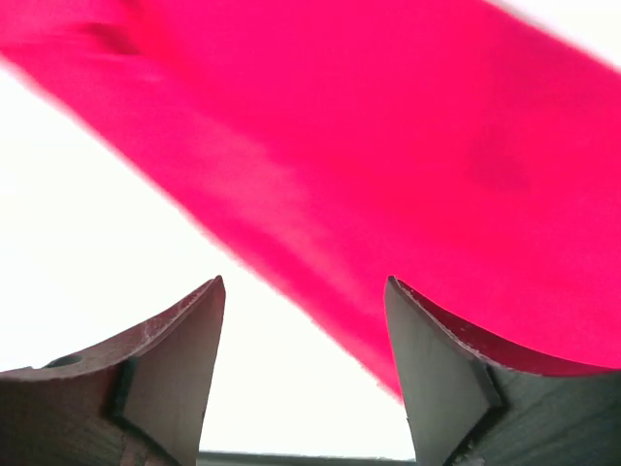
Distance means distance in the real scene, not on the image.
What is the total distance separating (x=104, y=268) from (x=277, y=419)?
248 millimetres

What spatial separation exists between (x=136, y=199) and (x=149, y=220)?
0.92 inches

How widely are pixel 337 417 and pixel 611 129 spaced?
25.2cm

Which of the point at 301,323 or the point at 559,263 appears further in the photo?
the point at 301,323

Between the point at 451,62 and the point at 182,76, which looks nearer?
the point at 451,62

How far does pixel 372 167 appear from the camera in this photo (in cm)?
21.0

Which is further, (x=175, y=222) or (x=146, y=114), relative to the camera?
(x=175, y=222)

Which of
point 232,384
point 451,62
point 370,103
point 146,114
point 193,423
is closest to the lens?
point 193,423

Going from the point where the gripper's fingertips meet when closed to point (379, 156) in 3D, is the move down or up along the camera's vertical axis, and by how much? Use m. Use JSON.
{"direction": "up", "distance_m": 0.063}

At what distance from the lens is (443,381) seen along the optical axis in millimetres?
86

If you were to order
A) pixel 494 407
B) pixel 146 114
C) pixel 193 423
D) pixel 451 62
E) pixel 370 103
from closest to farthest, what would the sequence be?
pixel 494 407, pixel 193 423, pixel 451 62, pixel 370 103, pixel 146 114

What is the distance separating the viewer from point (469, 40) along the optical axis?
0.165m

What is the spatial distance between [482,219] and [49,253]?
512 mm

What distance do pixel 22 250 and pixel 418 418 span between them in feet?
1.968

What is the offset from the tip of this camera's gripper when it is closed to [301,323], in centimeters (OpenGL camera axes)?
(-0.4, -4.5, -13.1)

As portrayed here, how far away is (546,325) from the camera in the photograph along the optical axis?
0.616 ft

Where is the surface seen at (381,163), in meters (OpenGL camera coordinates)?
(0.040, 0.038, -0.207)

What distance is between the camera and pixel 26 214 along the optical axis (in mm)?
481

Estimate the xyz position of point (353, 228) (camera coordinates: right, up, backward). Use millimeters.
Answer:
(27, 3, -229)

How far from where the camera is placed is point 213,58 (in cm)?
24.4

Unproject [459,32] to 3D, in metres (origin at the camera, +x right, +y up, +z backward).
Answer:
(0.067, 0.089, -0.166)

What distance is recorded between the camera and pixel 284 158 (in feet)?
0.788

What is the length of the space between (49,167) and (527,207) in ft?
1.505

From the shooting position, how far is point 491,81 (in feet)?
0.541

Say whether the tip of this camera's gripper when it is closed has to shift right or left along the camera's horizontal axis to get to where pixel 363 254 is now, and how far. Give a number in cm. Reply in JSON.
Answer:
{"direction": "right", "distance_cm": 3.5}

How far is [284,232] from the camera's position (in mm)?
258

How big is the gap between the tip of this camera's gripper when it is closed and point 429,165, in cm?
9.5
